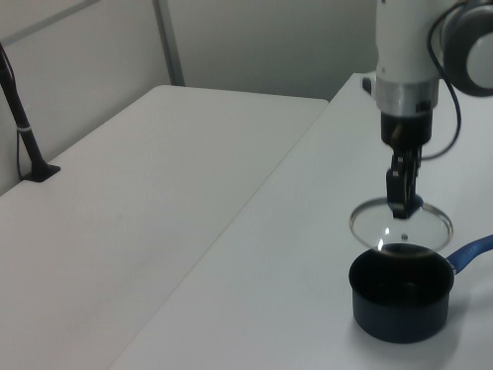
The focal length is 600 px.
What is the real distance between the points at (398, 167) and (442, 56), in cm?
16.2
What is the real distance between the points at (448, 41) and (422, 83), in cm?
9.7
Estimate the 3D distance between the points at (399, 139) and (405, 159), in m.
0.032
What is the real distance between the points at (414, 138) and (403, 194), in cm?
8.2
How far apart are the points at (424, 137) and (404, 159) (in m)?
0.043
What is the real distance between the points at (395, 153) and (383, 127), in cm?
4.2
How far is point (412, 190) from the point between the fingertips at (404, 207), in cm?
3.3
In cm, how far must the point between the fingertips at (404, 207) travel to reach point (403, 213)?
3.7
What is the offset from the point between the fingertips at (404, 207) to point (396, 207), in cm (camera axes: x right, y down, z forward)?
-1.9, 0.2, -4.5
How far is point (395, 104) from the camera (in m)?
0.826
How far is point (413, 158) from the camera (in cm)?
89.4
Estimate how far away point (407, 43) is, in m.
0.772
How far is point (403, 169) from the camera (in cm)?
88.9
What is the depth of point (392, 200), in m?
0.901
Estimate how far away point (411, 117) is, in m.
0.860
